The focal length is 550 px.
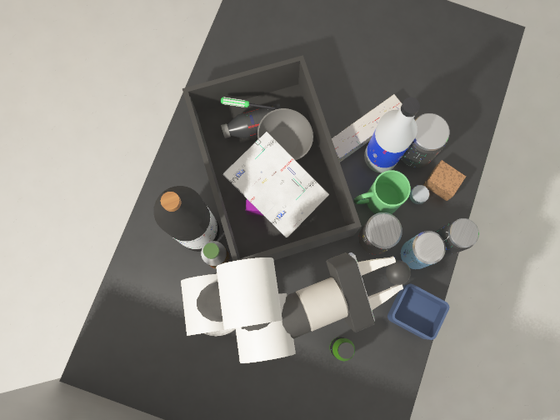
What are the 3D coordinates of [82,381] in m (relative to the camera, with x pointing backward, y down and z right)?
(-1.142, 0.348, -0.400)

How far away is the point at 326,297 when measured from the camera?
89.5 centimetres

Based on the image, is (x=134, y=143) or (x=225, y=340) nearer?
(x=225, y=340)

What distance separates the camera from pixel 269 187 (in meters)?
1.12

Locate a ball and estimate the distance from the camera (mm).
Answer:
(398, 272), 927 mm

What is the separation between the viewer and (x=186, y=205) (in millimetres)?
928

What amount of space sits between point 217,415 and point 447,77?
0.91 m

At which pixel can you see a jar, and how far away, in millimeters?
[427,140], 1099 millimeters

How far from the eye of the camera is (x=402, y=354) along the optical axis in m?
1.15

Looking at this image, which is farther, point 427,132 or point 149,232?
point 149,232

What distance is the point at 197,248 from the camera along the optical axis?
1.15m

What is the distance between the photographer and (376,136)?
107.5 centimetres

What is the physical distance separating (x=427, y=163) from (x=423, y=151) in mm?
104

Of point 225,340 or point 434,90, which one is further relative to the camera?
point 434,90

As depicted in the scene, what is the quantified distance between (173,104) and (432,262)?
3.881 feet

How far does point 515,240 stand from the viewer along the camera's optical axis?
1.82 m

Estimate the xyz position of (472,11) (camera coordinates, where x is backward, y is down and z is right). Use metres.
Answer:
(-1.301, -0.478, 0.464)

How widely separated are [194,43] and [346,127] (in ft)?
3.09

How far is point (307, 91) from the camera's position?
1.18 meters

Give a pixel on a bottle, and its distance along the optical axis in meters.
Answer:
(342,348), 1.029 meters
